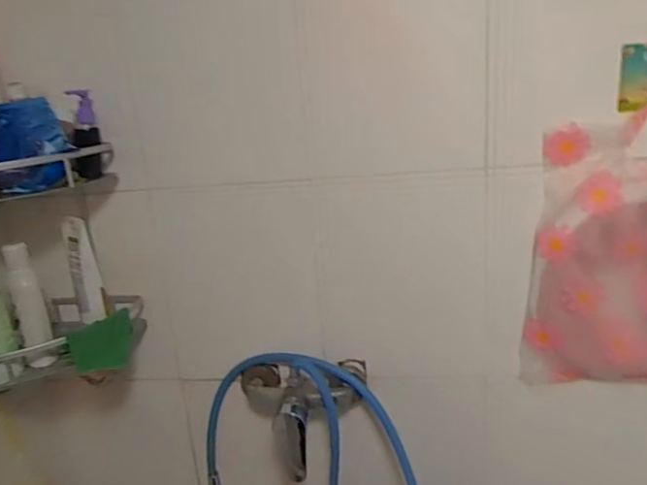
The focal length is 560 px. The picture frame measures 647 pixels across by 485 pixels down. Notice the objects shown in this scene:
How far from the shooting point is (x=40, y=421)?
2.809 ft

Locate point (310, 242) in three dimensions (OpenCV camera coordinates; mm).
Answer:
(-20, 1, 878)

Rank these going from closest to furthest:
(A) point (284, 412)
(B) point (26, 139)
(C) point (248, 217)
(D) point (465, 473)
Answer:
(B) point (26, 139), (A) point (284, 412), (C) point (248, 217), (D) point (465, 473)

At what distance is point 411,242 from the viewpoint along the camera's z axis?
86.0cm

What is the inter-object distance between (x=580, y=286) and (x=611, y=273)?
0.043 meters

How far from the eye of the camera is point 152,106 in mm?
828

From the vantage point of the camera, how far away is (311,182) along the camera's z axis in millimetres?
865

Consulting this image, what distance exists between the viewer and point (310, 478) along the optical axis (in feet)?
3.173

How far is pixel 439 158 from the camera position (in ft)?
2.674

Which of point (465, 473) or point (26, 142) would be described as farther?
point (465, 473)

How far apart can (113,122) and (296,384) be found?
47.8 centimetres

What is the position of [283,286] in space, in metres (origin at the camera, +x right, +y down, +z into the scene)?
(-0.065, 0.072, 0.904)

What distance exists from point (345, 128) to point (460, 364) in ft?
1.327

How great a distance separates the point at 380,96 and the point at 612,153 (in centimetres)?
31.8

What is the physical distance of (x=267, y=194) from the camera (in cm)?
87.3

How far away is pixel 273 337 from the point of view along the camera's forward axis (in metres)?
0.919

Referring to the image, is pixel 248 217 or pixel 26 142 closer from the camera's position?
pixel 26 142

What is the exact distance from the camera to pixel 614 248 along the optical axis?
0.765 metres

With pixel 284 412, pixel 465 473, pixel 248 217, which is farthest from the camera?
pixel 465 473

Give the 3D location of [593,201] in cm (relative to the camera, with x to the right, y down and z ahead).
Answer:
(35.8, -5.5, 75.6)

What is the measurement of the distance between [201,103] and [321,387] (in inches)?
18.31

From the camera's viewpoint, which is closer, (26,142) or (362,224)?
(26,142)

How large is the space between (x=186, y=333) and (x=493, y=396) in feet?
1.674
